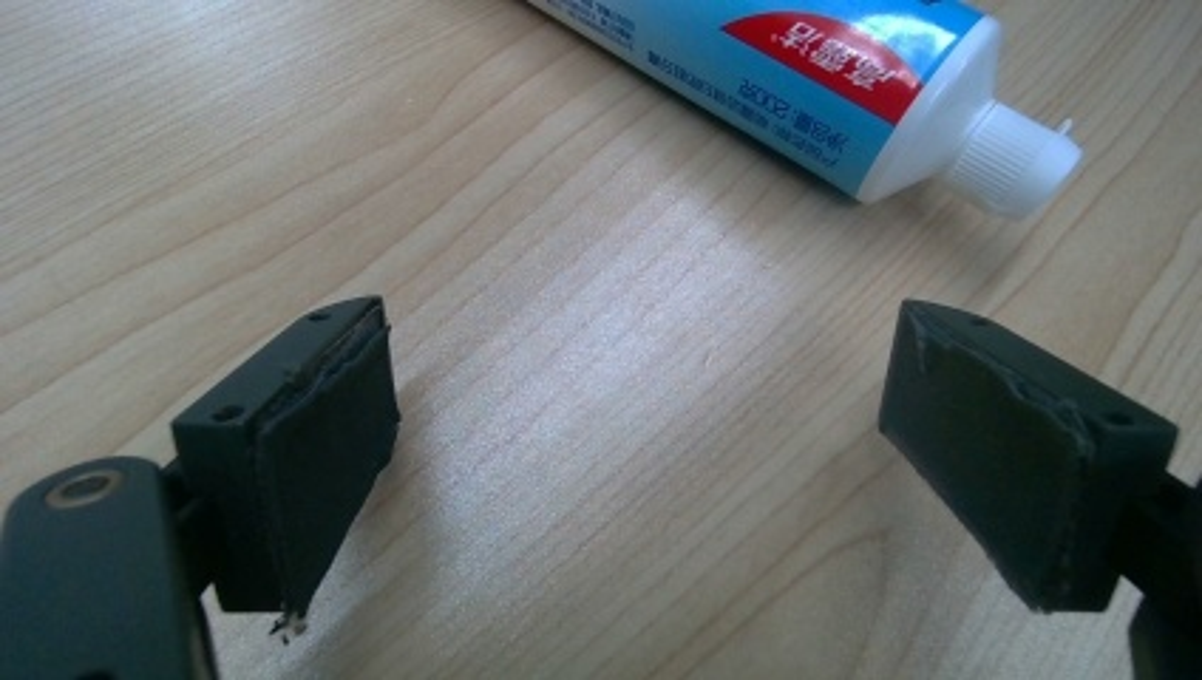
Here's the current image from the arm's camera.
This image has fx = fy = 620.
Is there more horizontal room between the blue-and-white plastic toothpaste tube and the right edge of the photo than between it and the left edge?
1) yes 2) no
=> 2)
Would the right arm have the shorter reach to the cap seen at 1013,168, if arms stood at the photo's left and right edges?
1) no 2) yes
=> 2)
